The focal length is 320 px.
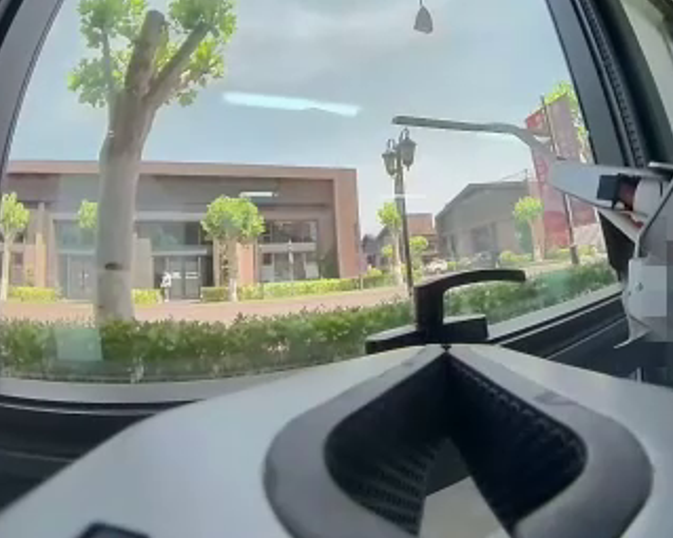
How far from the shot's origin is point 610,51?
319mm

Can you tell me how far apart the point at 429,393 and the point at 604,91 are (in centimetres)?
58.3

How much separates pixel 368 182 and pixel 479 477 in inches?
10.55

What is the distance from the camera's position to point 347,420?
0.251 feet

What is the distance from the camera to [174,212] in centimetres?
27.4

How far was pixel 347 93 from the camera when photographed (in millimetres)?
308

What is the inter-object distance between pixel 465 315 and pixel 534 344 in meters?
0.075

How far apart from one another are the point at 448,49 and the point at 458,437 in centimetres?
43.2

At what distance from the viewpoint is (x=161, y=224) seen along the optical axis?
10.65 inches

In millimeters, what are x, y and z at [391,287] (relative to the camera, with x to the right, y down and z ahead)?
(51, 19, 309)

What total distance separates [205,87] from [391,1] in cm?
26.1

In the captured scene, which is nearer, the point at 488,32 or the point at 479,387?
the point at 479,387

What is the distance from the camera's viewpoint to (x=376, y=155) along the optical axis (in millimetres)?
313

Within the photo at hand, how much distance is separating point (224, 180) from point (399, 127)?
7.33 inches

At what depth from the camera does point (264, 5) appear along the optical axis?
0.951 feet

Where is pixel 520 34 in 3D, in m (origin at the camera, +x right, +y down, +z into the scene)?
(0.288, -0.390, 0.373)

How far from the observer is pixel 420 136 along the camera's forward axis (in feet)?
1.066

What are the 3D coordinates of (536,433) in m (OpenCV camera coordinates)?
(0.044, 0.043, 0.066)

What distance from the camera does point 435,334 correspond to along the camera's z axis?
27.6 cm

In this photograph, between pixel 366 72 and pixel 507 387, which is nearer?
pixel 507 387

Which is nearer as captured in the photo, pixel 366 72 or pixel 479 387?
pixel 479 387
